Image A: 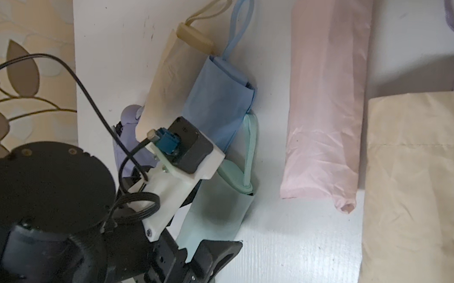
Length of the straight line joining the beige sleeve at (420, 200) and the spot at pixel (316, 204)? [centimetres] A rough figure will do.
Estimated: 10 cm.

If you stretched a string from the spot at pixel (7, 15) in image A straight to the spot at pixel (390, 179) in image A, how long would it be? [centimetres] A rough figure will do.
~79 cm

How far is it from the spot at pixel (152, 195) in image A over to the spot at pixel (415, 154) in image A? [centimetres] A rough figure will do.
Estimated: 21 cm.

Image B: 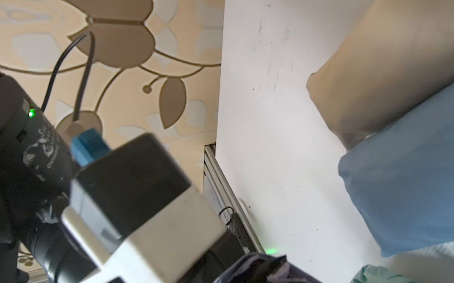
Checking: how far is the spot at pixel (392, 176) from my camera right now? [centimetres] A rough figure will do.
Maybe 16 cm.

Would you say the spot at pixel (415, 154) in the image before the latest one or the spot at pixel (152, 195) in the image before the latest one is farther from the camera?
The spot at pixel (152, 195) in the image before the latest one, it's more distant.

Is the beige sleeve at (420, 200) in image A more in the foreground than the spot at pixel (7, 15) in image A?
yes

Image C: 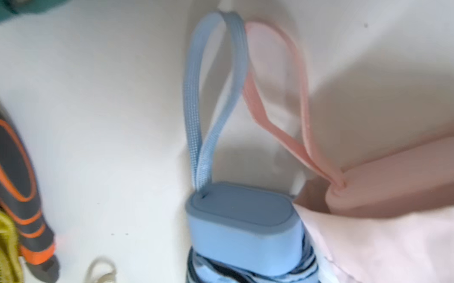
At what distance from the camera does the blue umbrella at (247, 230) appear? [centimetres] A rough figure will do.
11 cm or so.

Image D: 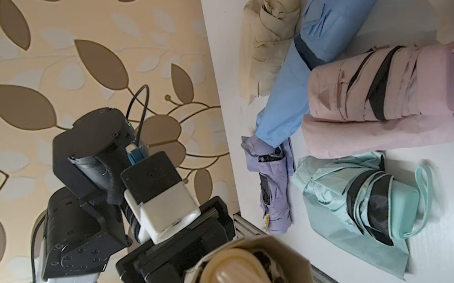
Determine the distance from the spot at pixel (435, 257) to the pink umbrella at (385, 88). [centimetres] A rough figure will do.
Approximately 17 cm.

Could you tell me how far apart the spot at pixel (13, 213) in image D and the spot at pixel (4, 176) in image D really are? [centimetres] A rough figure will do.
I get 9 cm.

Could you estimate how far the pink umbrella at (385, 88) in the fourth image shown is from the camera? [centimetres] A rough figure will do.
Close to 26 cm.

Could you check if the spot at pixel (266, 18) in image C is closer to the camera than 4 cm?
no

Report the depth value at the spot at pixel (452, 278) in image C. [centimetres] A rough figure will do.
About 7 cm from the camera.

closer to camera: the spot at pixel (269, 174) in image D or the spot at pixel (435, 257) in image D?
The spot at pixel (435, 257) in image D, by the look of it.

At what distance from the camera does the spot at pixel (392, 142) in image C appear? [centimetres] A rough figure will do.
Its depth is about 10 cm.

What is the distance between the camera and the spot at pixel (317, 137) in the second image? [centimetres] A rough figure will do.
Roughly 28 cm from the viewpoint.

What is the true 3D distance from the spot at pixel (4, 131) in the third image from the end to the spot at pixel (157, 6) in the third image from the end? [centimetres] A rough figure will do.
That's roughly 44 cm.

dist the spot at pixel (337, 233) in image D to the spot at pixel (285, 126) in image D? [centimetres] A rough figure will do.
Looks like 17 cm.

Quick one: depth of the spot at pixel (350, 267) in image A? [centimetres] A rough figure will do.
Around 25 cm.

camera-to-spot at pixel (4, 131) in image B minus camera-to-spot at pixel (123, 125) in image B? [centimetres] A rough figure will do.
Something like -47 cm.

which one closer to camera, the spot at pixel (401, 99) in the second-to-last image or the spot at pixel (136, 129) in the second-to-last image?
the spot at pixel (401, 99) in the second-to-last image

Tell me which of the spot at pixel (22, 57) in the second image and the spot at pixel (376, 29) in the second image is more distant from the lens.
The farther one is the spot at pixel (22, 57) in the second image.

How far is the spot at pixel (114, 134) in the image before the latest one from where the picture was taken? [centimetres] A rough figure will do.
Estimated at 16 cm.

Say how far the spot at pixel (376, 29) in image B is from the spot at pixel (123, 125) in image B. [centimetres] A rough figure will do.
It comes to 56 cm.

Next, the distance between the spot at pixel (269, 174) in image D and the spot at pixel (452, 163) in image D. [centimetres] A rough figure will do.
Around 31 cm, point to point.

